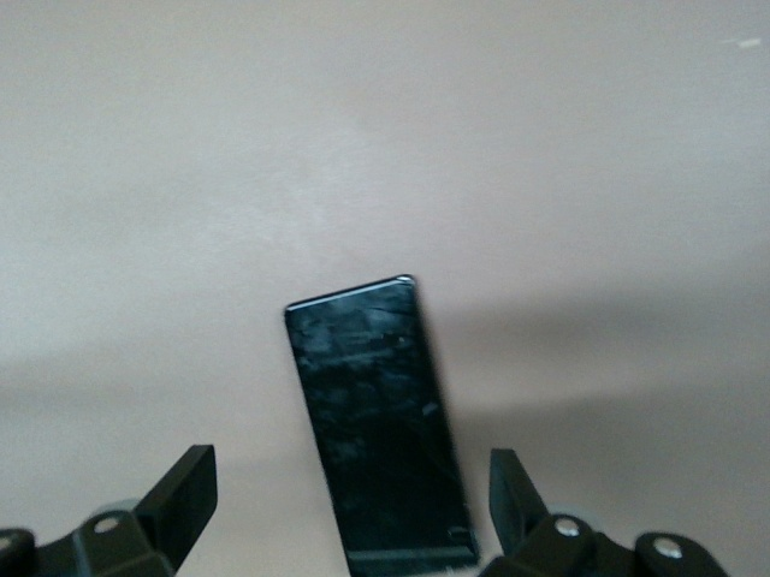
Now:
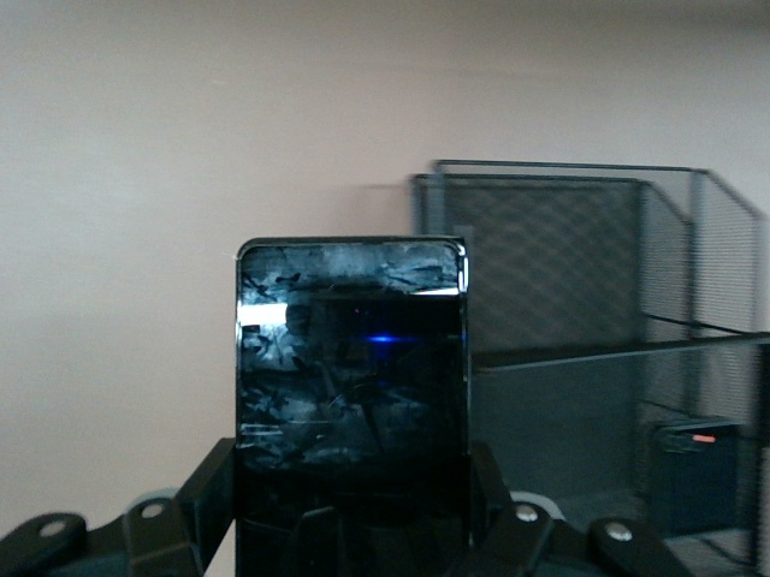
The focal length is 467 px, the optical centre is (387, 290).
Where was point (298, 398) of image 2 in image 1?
moved
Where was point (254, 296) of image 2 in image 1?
moved
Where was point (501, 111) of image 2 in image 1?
out of view
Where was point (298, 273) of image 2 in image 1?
moved
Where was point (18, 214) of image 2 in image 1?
[415, 39]
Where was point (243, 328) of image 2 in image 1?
moved
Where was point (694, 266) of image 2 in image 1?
out of view
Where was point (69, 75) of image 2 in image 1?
out of view
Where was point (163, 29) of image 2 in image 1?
out of view
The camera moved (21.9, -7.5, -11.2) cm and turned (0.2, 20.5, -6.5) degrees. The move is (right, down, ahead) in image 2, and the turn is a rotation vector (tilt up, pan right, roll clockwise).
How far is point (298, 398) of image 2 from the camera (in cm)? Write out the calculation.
Match in image 1: it moved, so can't triangulate
Depth by eye ≈ 14.9 cm
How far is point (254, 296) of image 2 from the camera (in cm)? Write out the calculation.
Match in image 1: it moved, so can't triangulate
Depth by eye ≈ 14.9 cm
